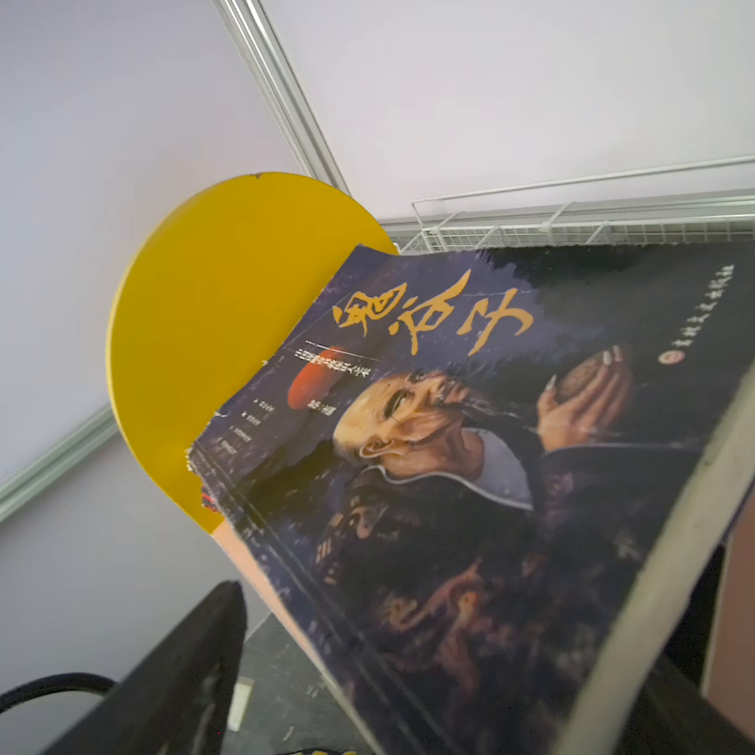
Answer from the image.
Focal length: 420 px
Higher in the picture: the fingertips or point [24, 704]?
The fingertips are higher in the picture.
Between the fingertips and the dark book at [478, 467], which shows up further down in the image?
The fingertips are further down in the image.
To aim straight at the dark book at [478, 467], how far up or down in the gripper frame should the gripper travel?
Approximately 2.1 cm up.
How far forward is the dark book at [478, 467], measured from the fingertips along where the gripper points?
It's 1.8 cm.
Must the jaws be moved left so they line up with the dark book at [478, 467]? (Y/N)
N
